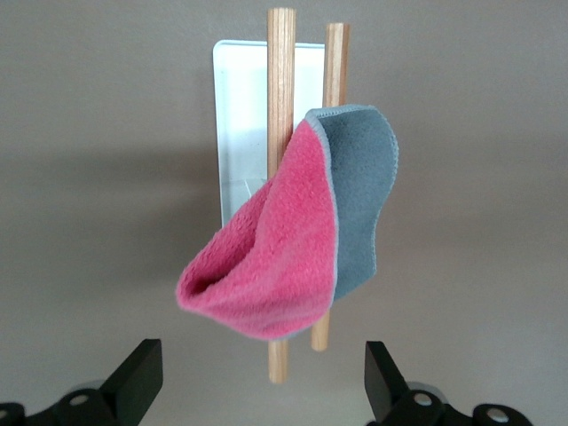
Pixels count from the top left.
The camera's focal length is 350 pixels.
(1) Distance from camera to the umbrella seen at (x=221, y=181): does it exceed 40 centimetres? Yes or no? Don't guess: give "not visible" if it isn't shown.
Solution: not visible
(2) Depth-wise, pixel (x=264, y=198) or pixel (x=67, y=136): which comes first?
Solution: pixel (x=264, y=198)
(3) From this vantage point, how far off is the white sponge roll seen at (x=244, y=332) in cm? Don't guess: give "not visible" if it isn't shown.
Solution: not visible
